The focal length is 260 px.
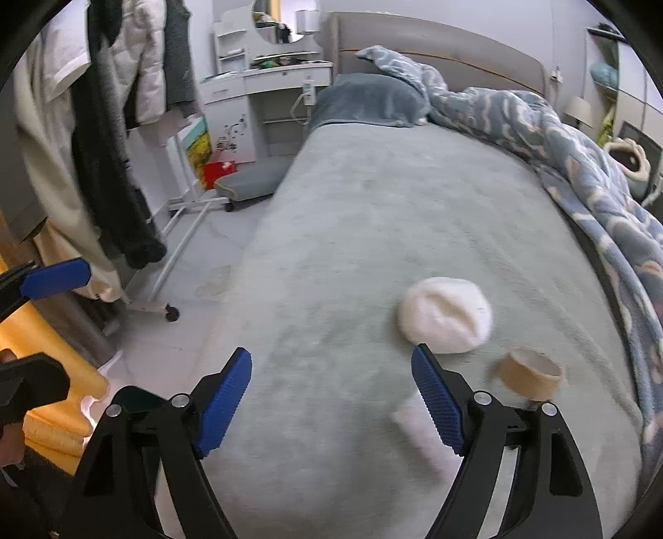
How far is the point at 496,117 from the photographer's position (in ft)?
1.761

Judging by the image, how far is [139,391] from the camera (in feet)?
0.952

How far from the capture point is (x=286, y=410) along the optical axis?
0.147 meters

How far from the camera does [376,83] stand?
0.685 m

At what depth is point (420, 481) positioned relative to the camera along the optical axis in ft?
0.352

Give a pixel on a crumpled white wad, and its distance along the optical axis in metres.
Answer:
[445,315], 0.151 metres

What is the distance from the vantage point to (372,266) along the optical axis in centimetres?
23.5

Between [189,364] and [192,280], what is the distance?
34.9 centimetres

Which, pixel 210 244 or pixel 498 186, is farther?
pixel 210 244

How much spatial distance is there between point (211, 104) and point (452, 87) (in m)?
1.411

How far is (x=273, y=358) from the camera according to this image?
0.176m

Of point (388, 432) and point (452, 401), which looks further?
point (388, 432)

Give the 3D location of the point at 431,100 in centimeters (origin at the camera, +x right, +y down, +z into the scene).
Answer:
(37.3, -66.2, 72.1)

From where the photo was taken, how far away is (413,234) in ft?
0.875

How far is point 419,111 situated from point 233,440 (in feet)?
3.098

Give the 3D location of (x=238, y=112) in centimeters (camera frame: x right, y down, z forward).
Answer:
(-54.2, -96.9, 117.6)

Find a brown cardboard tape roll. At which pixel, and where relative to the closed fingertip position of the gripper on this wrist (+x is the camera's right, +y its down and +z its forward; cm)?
[530, 372], offset (12.9, 2.5, -0.9)

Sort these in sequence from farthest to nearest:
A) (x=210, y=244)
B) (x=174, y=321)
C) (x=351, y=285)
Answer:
(x=210, y=244) → (x=174, y=321) → (x=351, y=285)

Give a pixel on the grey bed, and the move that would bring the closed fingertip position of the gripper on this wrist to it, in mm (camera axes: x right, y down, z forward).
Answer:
[352, 248], offset (21, -67, 124)

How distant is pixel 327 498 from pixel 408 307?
0.448ft
